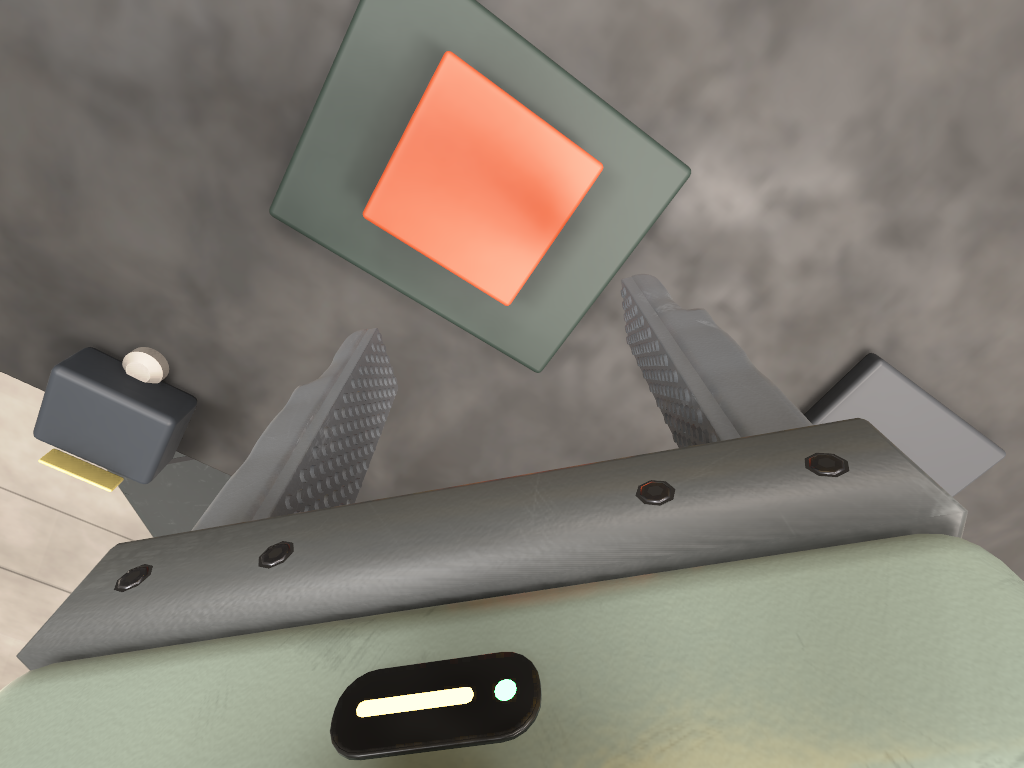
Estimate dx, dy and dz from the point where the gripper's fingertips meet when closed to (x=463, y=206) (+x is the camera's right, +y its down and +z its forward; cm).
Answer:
(-1.7, -5.5, 3.5)

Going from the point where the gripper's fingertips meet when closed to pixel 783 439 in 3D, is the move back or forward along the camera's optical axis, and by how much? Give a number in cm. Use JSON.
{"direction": "back", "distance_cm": 11.3}

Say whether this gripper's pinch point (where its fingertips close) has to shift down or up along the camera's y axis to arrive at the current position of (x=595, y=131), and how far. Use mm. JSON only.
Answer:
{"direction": "up", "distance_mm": 90}

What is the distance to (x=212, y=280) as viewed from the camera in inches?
10.59

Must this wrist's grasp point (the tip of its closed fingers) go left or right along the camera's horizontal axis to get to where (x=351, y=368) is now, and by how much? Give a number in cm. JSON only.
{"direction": "left", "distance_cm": 4.3}

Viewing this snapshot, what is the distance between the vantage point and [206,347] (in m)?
0.286

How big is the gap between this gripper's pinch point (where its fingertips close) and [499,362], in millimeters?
106

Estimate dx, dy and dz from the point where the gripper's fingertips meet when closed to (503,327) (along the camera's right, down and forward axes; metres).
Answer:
(-0.002, -0.012, 0.086)

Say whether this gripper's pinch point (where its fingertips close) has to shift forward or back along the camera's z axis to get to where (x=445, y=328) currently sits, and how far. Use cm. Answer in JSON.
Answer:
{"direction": "forward", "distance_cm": 9.7}

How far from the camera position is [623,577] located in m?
0.060

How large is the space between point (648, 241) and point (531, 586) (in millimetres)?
229

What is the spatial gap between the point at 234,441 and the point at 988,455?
42.8 centimetres

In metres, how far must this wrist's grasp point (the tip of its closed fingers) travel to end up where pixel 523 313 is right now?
0.085

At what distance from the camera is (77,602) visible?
2.85 inches

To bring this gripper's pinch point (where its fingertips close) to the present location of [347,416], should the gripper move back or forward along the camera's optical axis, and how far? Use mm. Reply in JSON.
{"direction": "back", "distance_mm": 43}

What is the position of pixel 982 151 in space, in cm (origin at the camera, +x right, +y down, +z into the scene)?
(21.0, -10.4, 24.4)

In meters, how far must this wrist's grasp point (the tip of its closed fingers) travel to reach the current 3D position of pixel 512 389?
0.115

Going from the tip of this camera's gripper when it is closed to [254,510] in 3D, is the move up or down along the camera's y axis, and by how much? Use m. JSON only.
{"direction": "down", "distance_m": 0.040}

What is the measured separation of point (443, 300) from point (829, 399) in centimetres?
21.3

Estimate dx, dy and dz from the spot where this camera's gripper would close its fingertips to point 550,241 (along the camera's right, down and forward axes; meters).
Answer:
(0.019, -0.043, 0.041)
